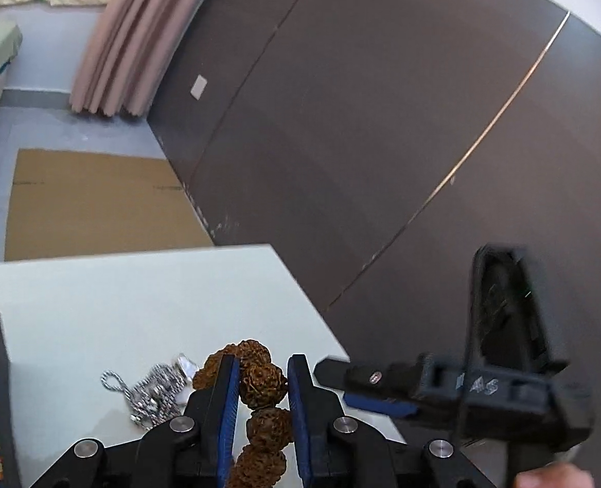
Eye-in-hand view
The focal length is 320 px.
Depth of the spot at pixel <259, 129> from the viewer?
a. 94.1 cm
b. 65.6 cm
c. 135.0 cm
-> a. 94.1 cm
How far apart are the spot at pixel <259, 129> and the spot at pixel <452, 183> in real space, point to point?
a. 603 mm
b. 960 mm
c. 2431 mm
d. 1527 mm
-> a. 603 mm
